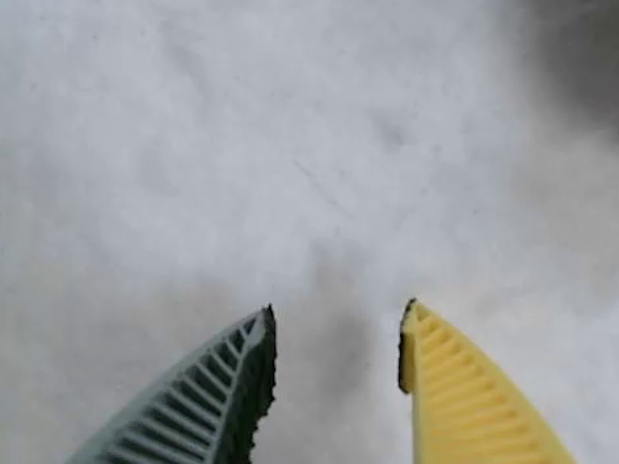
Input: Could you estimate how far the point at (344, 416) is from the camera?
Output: Its depth is about 0.156 meters.
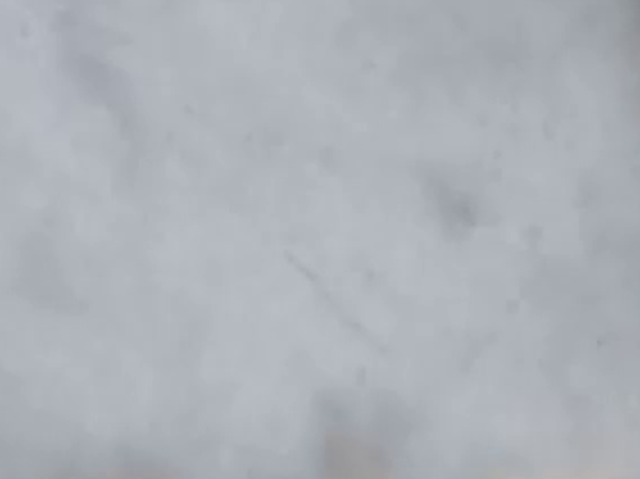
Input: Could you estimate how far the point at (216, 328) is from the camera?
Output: Its depth is about 0.187 meters.
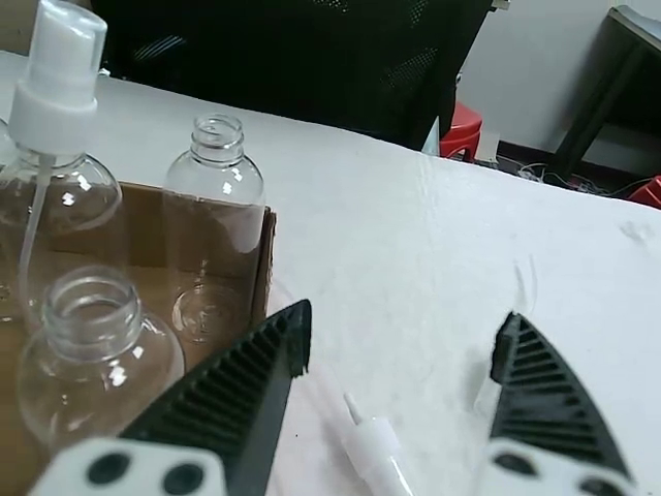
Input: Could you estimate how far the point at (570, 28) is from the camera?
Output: Its depth is about 1.625 meters.
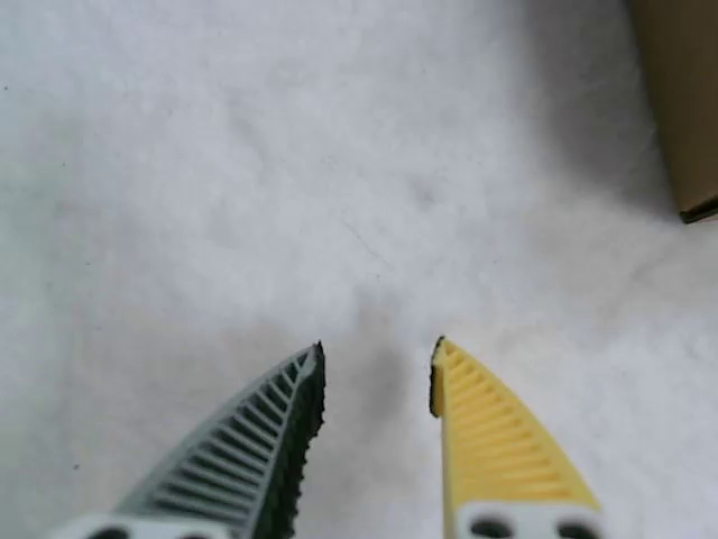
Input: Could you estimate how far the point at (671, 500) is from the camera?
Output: Its depth is about 0.162 meters.
